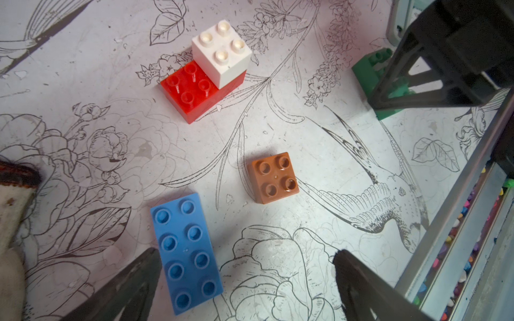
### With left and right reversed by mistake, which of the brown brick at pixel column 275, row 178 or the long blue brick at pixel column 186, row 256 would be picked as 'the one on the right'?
the long blue brick

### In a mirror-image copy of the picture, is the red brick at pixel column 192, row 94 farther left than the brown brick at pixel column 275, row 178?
no

